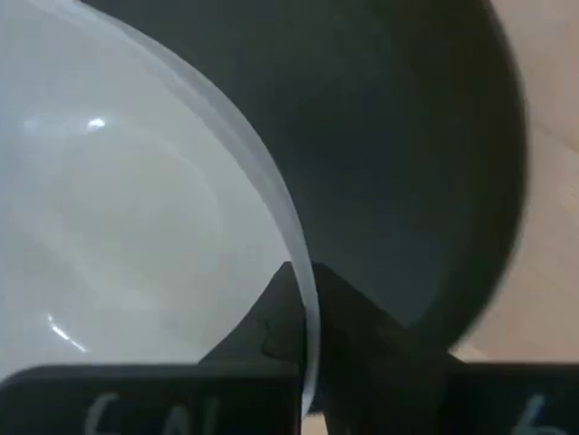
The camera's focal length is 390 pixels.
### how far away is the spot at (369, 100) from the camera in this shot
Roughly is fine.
164 mm

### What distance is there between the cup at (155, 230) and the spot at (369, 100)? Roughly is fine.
100 mm

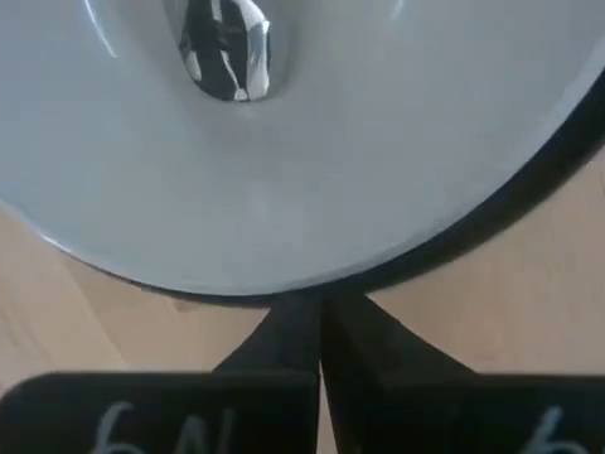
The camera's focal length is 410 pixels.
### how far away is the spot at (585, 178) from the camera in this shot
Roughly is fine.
151 mm

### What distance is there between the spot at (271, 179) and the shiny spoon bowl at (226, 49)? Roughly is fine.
48 mm

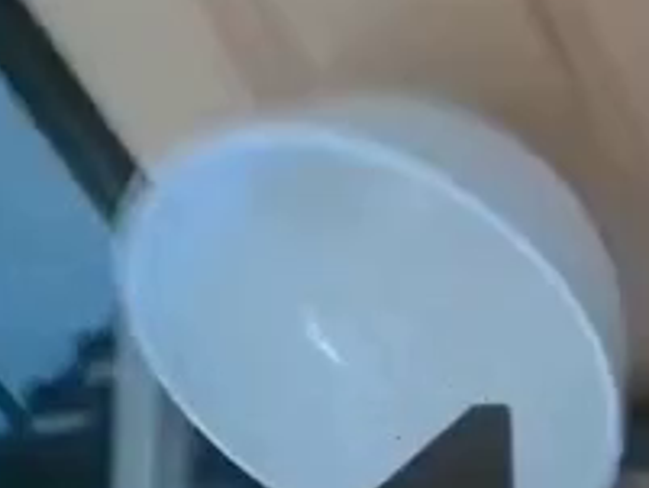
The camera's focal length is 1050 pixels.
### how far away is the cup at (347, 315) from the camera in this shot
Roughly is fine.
345 mm

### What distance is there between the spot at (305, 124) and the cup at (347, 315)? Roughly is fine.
100 mm

